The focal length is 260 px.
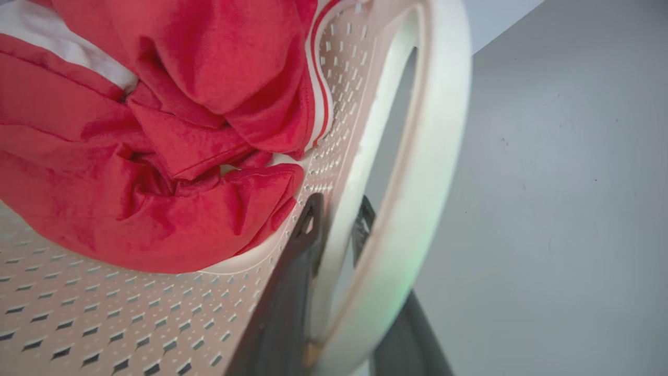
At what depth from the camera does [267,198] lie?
0.698ft

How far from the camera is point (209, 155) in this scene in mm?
199
